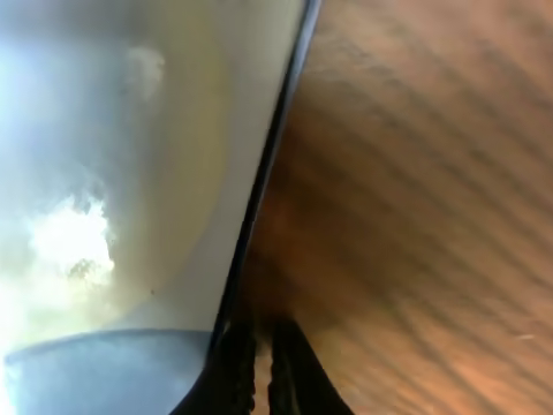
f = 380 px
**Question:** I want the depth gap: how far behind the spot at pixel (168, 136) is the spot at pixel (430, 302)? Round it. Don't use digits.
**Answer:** Three centimetres

